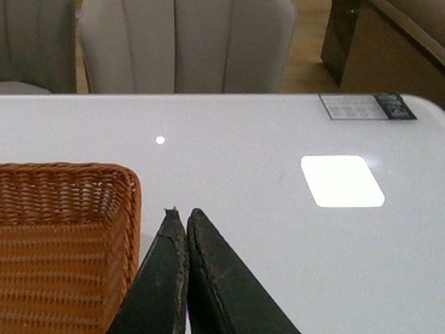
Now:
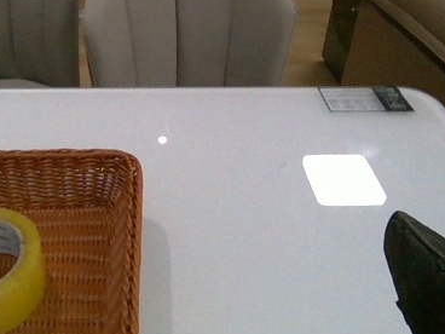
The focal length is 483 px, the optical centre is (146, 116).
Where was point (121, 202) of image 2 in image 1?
[119, 219]
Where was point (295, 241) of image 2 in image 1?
[297, 256]
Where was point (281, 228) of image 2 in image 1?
[282, 242]
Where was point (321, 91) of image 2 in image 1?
[321, 98]
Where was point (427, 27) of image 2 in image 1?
[428, 30]
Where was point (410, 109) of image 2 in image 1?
[413, 117]
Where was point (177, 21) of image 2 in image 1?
[175, 24]
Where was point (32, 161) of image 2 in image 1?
[26, 175]
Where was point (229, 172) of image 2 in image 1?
[228, 183]
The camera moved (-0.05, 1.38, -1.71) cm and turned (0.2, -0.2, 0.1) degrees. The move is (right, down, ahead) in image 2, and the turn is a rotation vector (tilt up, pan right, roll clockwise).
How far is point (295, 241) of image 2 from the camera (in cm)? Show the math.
Match in image 1: (297, 256)
Lens distortion: small
With the camera's turn undone = (297, 256) rotated by (-0.2, 0.2, -0.1) degrees = (299, 258)
Shift in y = 258 - 241 = 17 px
Pixels from centre = 258 - 116 = 142 px
Depth = (focal length * move down - pixels from centre * move ahead) / shift = (483 * 1.38 - 142 * (-1.71)) / 17 = (666.54 - (-242.82)) / 17 = 909.36 / 17 = 53.5 cm
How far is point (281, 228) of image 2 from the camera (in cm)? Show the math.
Match in image 1: (282, 242)
Lens distortion: small
With the camera's turn undone = (282, 242) rotated by (-0.2, 0.2, -0.1) degrees = (284, 244)
Shift in y = 244 - 228 = 16 px
Pixels from centre = 244 - 116 = 128 px
Depth = (focal length * move down - pixels from centre * move ahead) / shift = (483 * 1.38 - 128 * (-1.71)) / 16 = (666.54 - (-218.88)) / 16 = 885.42 / 16 = 55.3 cm
